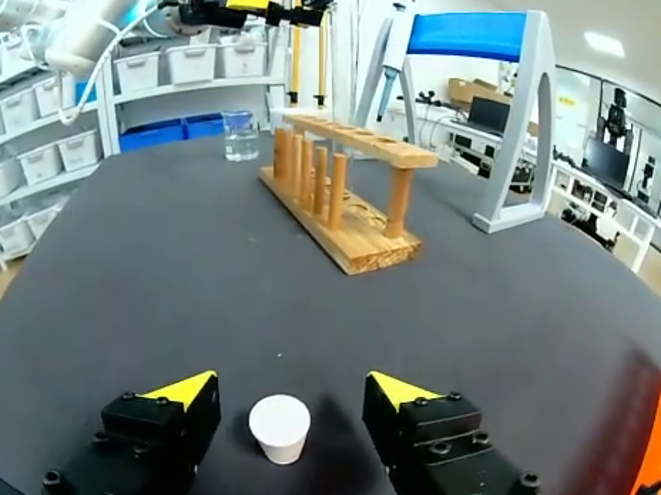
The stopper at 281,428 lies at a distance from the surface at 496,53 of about 16.2 in.
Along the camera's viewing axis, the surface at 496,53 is 10.5 in out.
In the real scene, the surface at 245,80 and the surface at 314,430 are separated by 77.7 in, point to point.
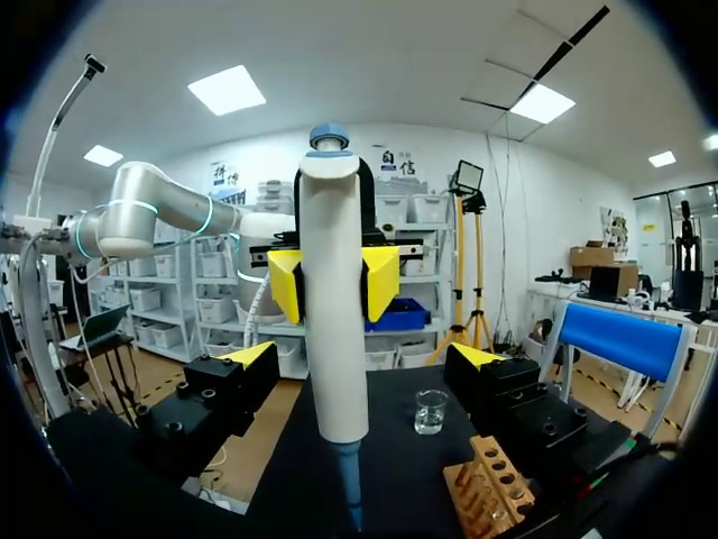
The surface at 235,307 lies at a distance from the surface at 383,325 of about 58.2 in.
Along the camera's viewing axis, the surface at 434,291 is 92.7 in out.
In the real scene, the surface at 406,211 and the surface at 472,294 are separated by 47.3 in, point to point.
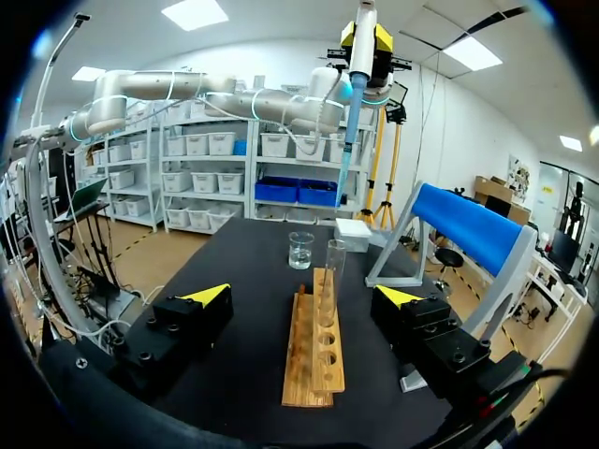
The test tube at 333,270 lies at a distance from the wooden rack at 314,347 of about 4.0 in.
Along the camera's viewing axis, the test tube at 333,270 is 8.3 in out.
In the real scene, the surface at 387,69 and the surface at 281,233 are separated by 23.7 in, point to point.
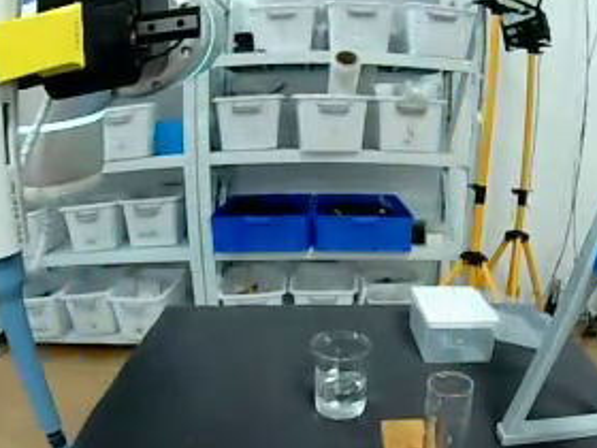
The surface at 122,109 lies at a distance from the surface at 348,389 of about 66.7 in.
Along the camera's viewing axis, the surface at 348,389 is 18.0 in out.
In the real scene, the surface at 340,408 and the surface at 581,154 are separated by 96.6 in, point to point.
